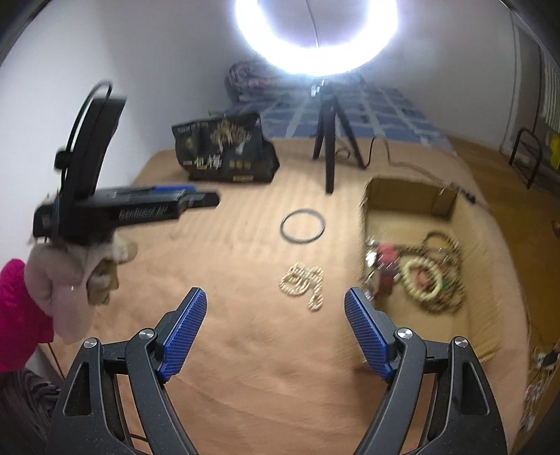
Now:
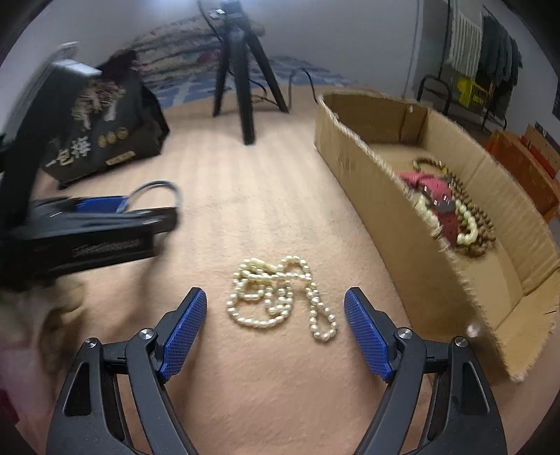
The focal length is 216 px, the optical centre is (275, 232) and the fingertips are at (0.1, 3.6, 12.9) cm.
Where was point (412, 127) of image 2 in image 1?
[442, 205]
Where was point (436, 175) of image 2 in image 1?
[437, 247]
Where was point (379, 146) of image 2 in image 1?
[408, 216]
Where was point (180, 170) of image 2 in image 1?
[280, 203]
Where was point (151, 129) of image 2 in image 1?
[266, 166]
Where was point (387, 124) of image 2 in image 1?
[420, 201]
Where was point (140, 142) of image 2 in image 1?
[258, 172]
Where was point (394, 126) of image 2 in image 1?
[426, 203]
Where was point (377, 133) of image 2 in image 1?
[410, 205]
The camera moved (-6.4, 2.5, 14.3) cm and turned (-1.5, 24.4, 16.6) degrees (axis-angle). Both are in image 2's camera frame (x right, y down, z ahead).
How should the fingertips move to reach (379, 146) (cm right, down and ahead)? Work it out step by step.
Same point in image 1: (408, 216)
Lens distortion: too large to triangulate
Estimated depth: about 22.1 cm
Right of the camera: about 12.4 cm
Down from the camera: about -10.2 cm
Offset = (right, down, depth) - fingertips = (12.4, -10.2, 22.1) - (0.1, 3.6, 12.9) = (12.3, -13.8, 9.2) cm
Is that point where the fingertips would close? no
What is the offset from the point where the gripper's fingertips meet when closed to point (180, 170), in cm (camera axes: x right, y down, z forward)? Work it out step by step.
Same point in image 1: (280, 203)
Lens distortion: too large to triangulate
Estimated depth: about 21.0 cm
Right of the camera: about -10.3 cm
Down from the camera: about -6.6 cm
Offset = (right, down, depth) - fingertips = (-10.3, -6.6, 21.0) - (0.1, 3.6, 12.9) = (-10.4, -10.2, 8.1) cm
Is that point where the fingertips would close? no
